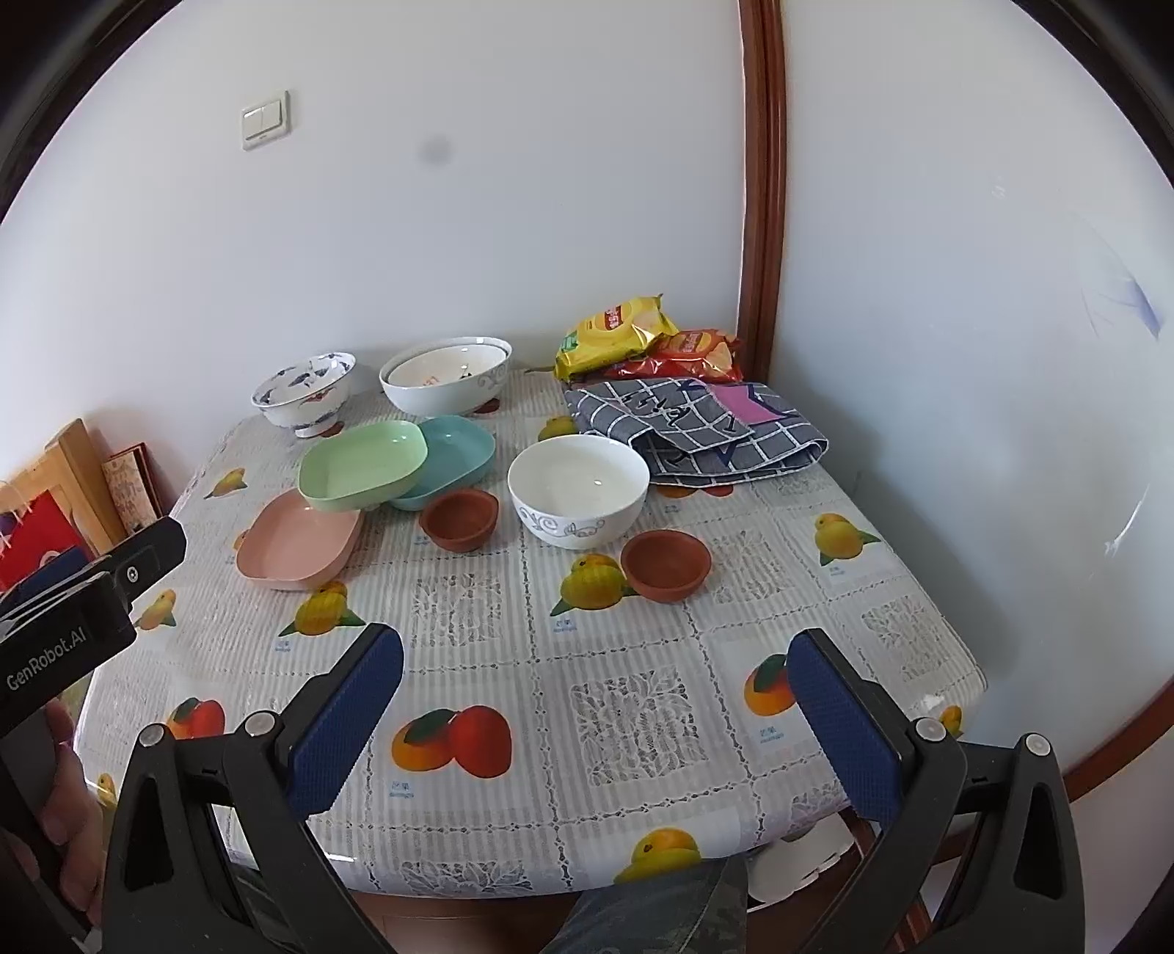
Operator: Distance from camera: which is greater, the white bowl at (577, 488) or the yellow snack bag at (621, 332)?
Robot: The yellow snack bag.
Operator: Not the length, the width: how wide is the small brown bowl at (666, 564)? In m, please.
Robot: 0.070m.
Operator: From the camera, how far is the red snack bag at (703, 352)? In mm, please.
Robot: 602mm.
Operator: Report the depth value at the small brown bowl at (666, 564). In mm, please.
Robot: 369mm.
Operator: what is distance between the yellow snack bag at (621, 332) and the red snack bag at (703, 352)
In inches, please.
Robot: 4.6in.
